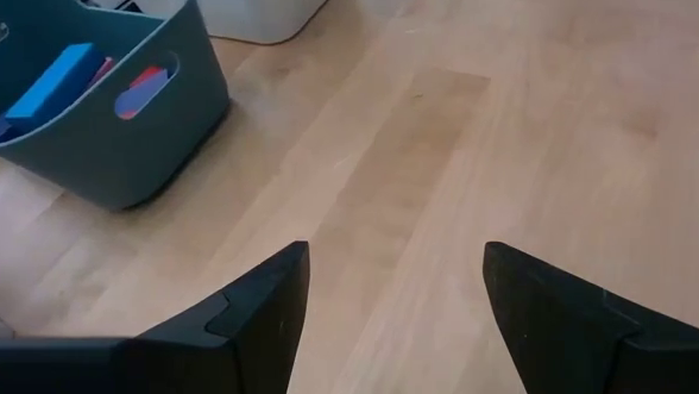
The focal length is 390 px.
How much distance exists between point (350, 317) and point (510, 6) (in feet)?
0.82

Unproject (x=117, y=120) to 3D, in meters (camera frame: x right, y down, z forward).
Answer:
(-0.120, -0.039, 0.200)

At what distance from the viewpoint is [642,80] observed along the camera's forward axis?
21.7cm

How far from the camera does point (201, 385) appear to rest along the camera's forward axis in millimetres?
52

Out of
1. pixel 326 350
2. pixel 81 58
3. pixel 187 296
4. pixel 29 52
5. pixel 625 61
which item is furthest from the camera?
pixel 29 52

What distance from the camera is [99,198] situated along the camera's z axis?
0.22m

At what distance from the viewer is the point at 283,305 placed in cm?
8.4

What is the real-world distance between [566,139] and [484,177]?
0.05 meters

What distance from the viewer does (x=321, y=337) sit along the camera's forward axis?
174mm

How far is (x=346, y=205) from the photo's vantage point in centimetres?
21.3

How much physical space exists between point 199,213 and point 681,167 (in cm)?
25.8

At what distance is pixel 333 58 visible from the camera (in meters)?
0.29

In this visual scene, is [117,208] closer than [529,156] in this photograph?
No

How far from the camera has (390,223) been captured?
0.657 feet

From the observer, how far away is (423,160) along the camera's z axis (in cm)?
21.8

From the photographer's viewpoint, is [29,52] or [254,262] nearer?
[254,262]

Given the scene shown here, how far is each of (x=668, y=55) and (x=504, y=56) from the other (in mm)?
93

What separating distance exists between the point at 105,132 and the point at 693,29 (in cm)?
34.5

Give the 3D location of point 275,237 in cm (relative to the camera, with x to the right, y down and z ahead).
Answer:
(-4.0, 2.2, 21.1)

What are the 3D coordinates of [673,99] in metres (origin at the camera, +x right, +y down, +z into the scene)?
(0.178, -0.053, 0.205)

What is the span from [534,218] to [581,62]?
12.0 centimetres

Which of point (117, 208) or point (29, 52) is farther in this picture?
point (29, 52)

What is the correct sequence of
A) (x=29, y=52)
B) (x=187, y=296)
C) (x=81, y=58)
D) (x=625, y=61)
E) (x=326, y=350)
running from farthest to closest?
(x=29, y=52), (x=81, y=58), (x=625, y=61), (x=187, y=296), (x=326, y=350)
